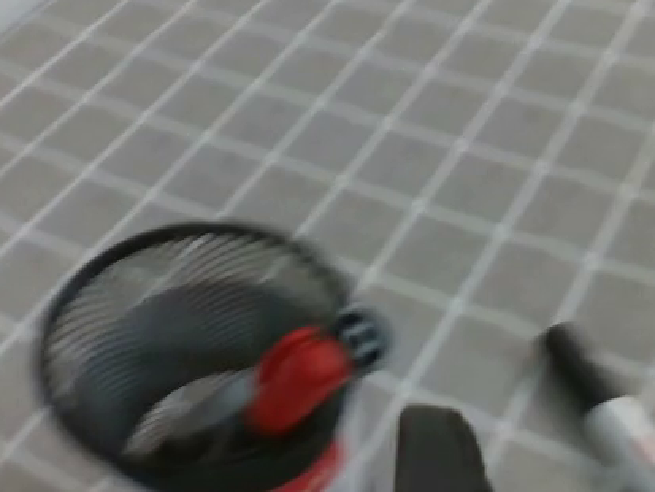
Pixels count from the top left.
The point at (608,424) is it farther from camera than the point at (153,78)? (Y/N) N
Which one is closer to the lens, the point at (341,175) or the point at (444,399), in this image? The closer one is the point at (444,399).
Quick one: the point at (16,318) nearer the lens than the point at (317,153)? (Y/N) Y
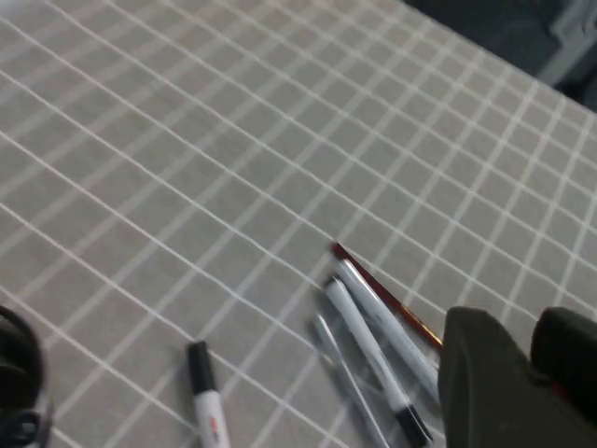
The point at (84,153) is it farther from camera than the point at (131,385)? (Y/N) Y
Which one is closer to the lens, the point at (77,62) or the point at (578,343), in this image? The closer one is the point at (578,343).
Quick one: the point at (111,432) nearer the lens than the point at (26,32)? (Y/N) Y
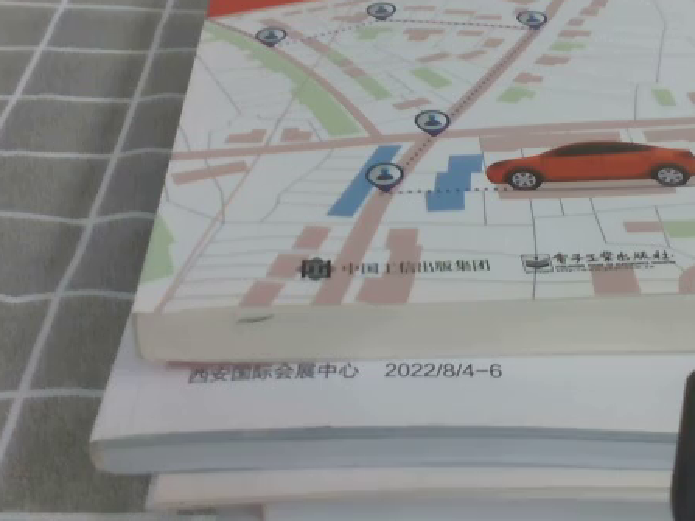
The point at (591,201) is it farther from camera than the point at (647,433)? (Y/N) Y
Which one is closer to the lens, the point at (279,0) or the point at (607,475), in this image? The closer one is the point at (607,475).
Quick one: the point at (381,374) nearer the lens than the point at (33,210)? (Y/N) Y
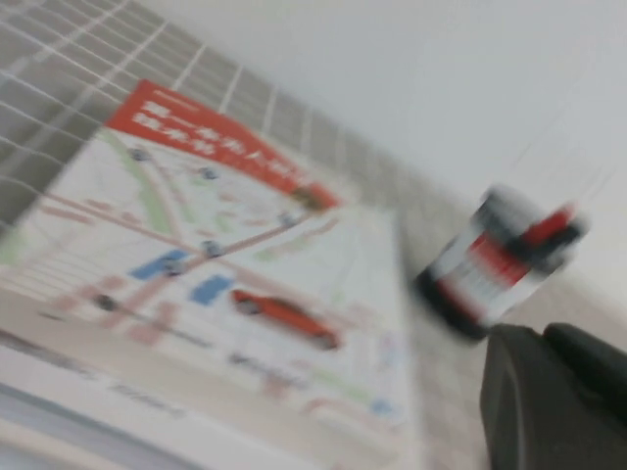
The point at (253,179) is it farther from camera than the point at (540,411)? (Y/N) Y
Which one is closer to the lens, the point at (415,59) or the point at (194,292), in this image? The closer one is the point at (194,292).
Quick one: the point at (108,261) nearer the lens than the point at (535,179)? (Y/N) Y
